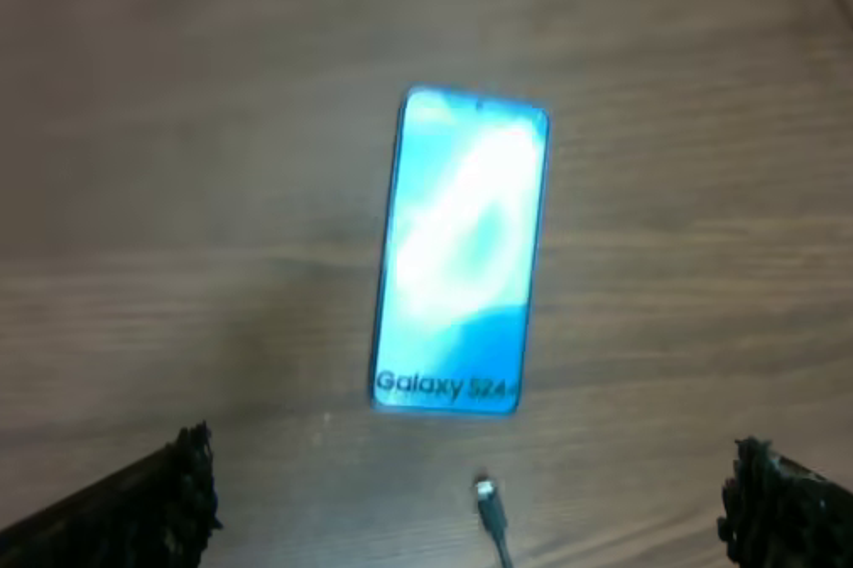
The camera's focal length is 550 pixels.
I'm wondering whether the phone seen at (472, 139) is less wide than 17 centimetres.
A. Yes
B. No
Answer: A.
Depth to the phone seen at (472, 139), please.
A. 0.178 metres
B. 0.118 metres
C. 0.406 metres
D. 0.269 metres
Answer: D.
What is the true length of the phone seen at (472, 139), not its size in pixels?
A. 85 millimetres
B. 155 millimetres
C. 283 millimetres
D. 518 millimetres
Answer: B.
